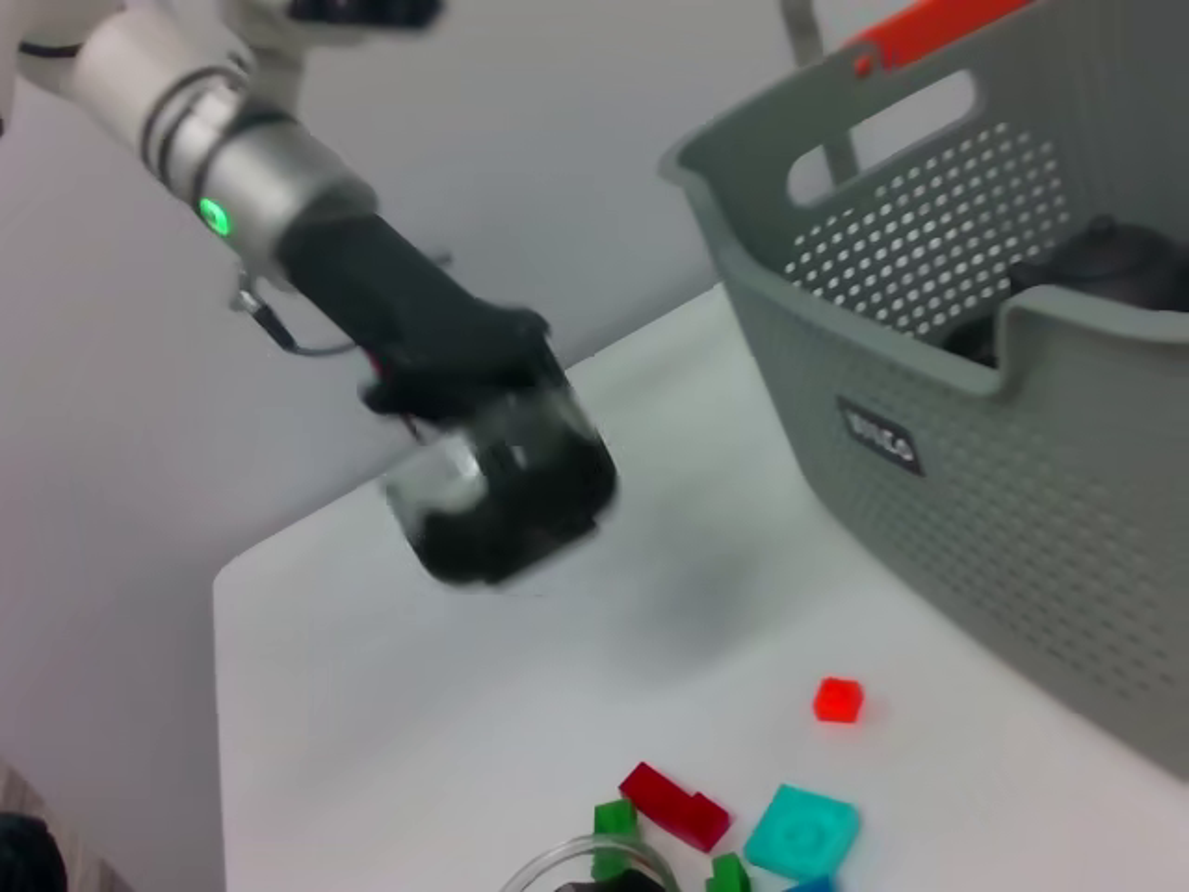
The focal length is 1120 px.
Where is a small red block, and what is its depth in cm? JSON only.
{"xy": [840, 695], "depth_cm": 46.4}
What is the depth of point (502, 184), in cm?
82.1
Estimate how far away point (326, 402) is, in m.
0.837
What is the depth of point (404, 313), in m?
0.431
